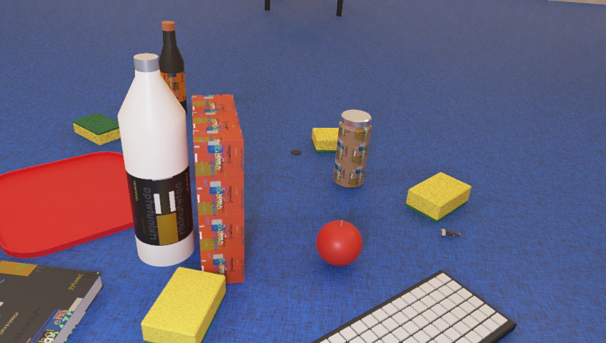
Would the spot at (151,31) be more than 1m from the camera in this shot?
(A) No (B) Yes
B
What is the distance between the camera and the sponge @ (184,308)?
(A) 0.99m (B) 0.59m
B
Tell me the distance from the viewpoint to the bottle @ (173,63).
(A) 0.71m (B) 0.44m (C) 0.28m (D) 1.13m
D
